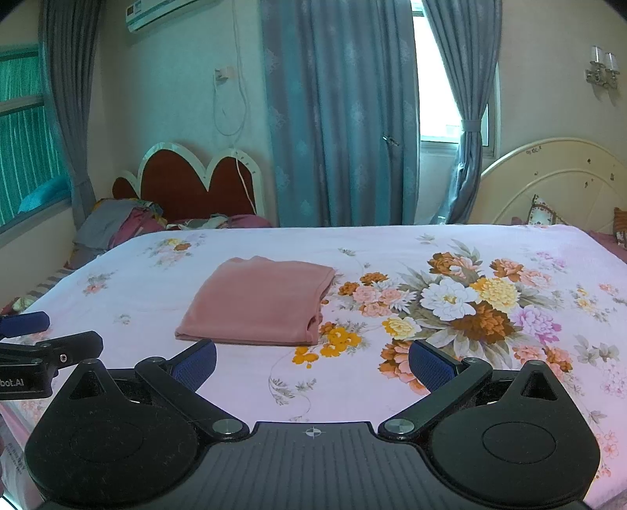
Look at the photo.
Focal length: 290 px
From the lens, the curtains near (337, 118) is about 4.7 ft away.
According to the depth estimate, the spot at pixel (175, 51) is 4.6 ft from the camera.
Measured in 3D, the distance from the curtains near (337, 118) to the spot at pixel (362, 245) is 3.3 ft.
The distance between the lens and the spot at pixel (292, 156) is 5.1 ft.
